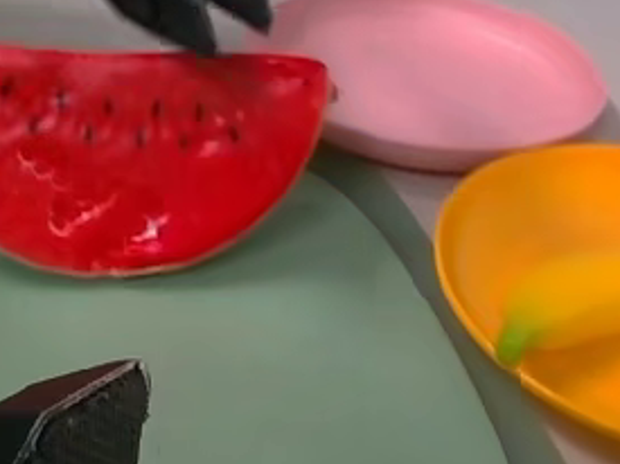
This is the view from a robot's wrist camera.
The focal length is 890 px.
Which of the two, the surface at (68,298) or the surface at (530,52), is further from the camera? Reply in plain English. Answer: The surface at (530,52) is further.
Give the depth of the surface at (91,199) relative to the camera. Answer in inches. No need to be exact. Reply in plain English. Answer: Roughly 13 inches from the viewpoint.
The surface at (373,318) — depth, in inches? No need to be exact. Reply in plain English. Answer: It's about 13 inches away.
